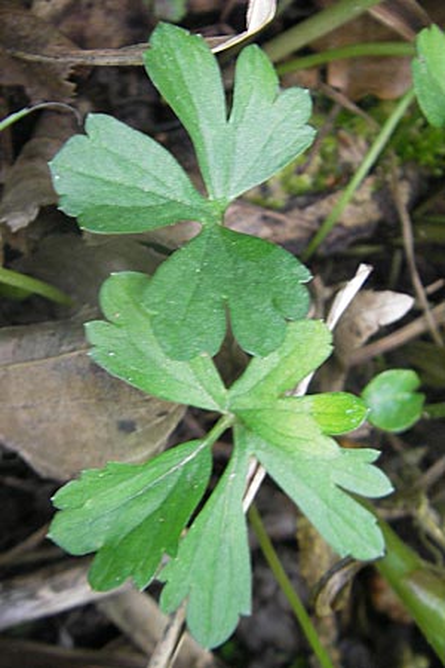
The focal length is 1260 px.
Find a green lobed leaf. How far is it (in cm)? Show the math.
Pixel: (214, 561)
Edges: (199, 643), (236, 447)
Span in the image = √((236 - 199)² + (643 - 447)²) = 199 px
Real span ≈ 2.6 cm
Distance = focal length · real span / span in the image = 1260 · 2.6 / 199 = 16.5 cm
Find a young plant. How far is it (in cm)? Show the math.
Pixel: (193, 333)
Edges: (189, 34), (220, 640)
Span in the image = √((220 - 189)² + (640 - 34)²) = 607 px
Real span ≈ 7.9 cm
Distance = focal length · real span / span in the image = 1260 · 7.9 / 607 = 16.4 cm
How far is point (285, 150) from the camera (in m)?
0.166
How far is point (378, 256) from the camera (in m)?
0.213
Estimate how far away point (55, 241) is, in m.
0.185
